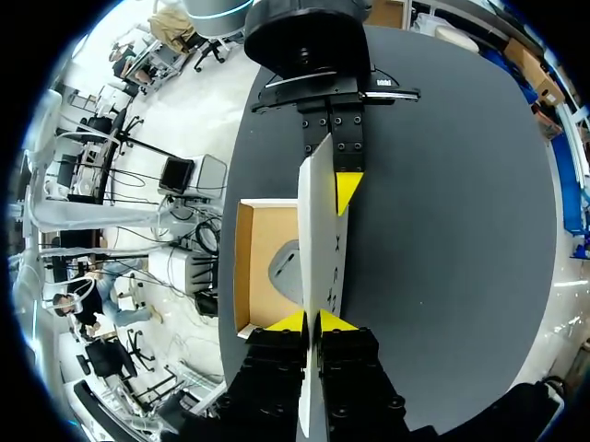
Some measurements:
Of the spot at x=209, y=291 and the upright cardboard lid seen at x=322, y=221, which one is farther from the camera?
the spot at x=209, y=291
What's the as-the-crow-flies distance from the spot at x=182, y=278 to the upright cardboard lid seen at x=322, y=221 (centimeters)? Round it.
106 cm
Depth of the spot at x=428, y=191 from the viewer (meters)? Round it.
0.23 m
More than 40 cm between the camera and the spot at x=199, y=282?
yep
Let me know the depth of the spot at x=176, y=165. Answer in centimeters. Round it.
87 cm
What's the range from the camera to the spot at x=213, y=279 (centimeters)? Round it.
106 cm
